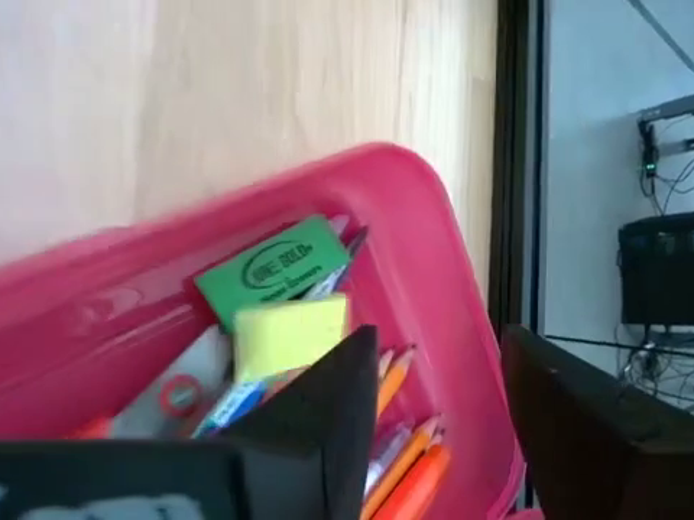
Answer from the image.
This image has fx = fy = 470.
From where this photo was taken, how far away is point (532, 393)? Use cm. Depth: 8.4 centimeters.
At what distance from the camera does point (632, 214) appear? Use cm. 201.3 centimeters.
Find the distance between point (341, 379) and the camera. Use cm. Looks like 7.6 centimeters.
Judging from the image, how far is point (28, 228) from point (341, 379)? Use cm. approx 9.9 centimeters
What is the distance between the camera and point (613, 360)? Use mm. 1848 millimeters.
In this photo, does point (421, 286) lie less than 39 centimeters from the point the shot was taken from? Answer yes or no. Yes
